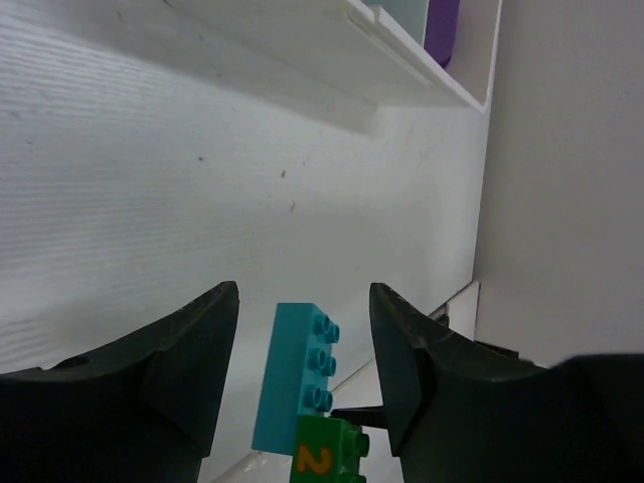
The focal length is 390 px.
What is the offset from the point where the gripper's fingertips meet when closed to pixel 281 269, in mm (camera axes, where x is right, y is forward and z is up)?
(-26, 140, 0)

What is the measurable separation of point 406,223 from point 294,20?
31.3cm

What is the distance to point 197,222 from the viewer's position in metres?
0.223

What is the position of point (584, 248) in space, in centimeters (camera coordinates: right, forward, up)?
(45.7, 68.5, -0.1)

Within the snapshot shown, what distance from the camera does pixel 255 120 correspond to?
0.247 meters

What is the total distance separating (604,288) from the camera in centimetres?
67.7

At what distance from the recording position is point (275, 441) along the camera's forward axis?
15.8 centimetres

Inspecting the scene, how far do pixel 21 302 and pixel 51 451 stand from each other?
0.457ft

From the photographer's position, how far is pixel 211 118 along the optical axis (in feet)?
0.724

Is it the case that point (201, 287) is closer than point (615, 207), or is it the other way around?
point (201, 287)

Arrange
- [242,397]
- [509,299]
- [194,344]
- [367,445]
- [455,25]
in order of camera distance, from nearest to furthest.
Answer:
[194,344]
[367,445]
[242,397]
[455,25]
[509,299]

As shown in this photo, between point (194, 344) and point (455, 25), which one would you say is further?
point (455, 25)

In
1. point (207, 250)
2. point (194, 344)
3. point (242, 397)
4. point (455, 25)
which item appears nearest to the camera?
point (194, 344)

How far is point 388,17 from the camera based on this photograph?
178 mm

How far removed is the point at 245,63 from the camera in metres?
0.234

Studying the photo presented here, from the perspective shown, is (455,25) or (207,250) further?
(455,25)

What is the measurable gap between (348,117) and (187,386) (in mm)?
284

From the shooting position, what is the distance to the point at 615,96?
2.072 ft

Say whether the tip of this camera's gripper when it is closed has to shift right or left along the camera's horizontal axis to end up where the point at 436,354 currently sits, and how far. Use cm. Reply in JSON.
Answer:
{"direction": "right", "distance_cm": 2.9}

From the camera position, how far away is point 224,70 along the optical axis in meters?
0.223

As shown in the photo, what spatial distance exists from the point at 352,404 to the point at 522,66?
656 millimetres

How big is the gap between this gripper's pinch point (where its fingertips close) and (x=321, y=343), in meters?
0.046

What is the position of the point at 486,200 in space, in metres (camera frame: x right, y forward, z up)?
(0.319, 0.770, 0.091)

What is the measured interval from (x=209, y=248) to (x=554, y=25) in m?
0.738

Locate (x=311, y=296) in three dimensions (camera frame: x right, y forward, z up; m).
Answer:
(-0.011, 0.327, -0.041)

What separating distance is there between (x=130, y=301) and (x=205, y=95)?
0.117m

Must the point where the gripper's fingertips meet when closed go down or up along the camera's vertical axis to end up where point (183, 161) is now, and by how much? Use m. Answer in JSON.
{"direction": "up", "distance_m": 0.062}
